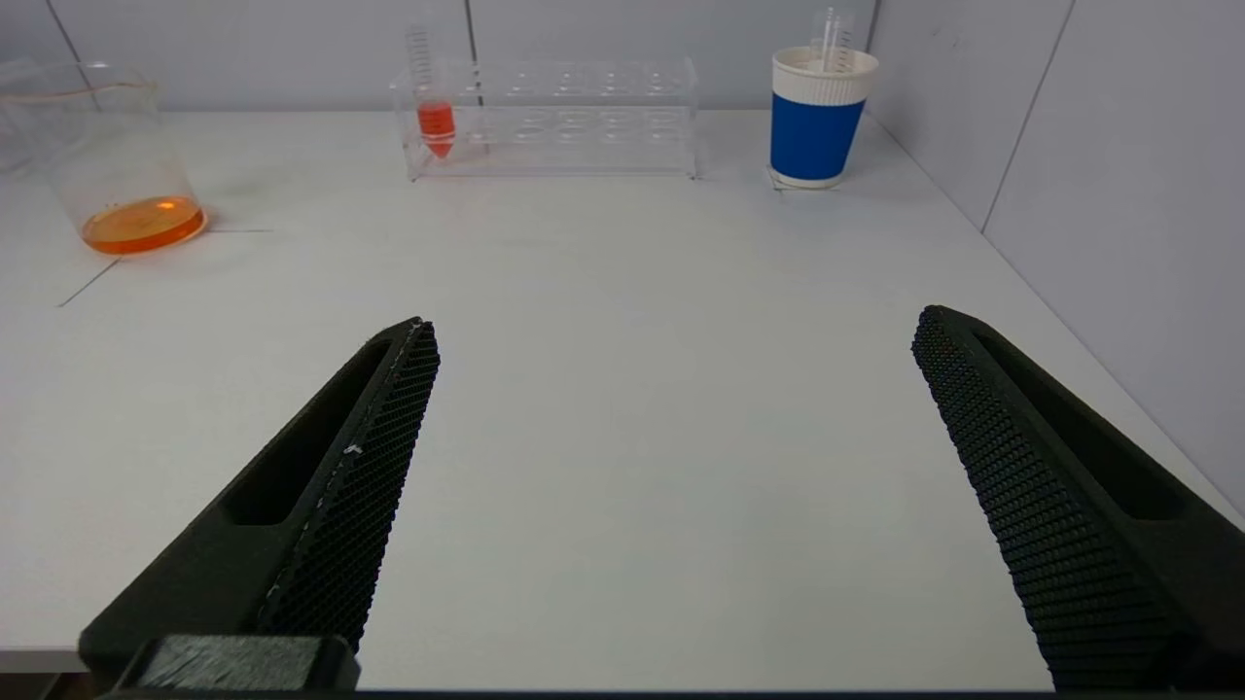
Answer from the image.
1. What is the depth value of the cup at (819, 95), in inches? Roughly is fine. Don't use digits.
eighteen inches
